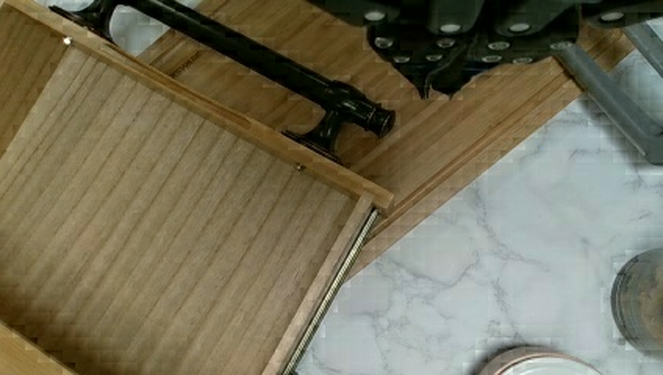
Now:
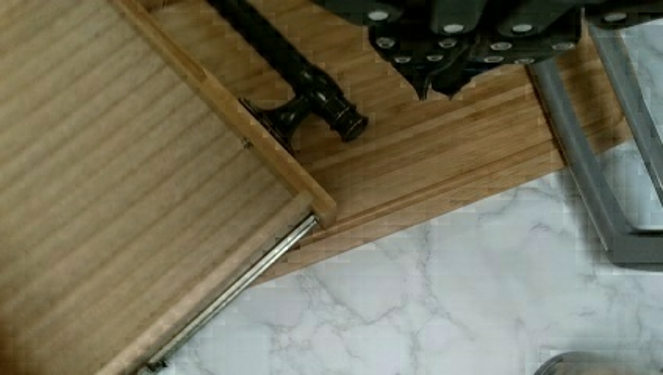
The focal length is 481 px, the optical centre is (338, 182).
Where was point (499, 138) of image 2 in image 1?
[515, 86]
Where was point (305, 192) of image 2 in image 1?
[365, 193]
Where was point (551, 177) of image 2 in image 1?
[573, 105]
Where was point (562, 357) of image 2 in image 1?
[636, 258]
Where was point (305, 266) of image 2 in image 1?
[380, 254]
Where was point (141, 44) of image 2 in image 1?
[178, 108]
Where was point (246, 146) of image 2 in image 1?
[300, 169]
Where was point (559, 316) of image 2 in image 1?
[619, 226]
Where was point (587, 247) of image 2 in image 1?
[625, 157]
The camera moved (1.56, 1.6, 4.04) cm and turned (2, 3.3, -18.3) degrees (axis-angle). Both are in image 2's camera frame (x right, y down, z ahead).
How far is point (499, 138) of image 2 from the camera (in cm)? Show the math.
In image 1: (515, 86)
Lens distortion: small
Without the rotation = (515, 86) rotated by (-2, -3.3, 18.3) degrees = (502, 159)
Shift in y = 159 − 138 = 21 px
Pixels from centre = 159 − 182 = -23 px
Depth = (focal length × move down − pixels from centre × move ahead) / shift = (481 × 1.6 − (-23) × 4.04) / 21 = (769.6 − (-92.92)) / 21 = 862.52 / 21 = 41.1 cm
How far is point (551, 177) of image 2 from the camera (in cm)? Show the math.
In image 1: (573, 105)
Lens distortion: small
Without the rotation = (573, 105) rotated by (-2, -3.3, 18.3) degrees = (549, 195)
Shift in y = 195 − 177 = 18 px
Pixels from centre = 195 − 182 = 13 px
Depth = (focal length × move down − pixels from centre × move ahead) / shift = (481 × 1.6 − 13 × 4.04) / 18 = (769.6 − 52.52) / 18 = 717.08 / 18 = 39.8 cm
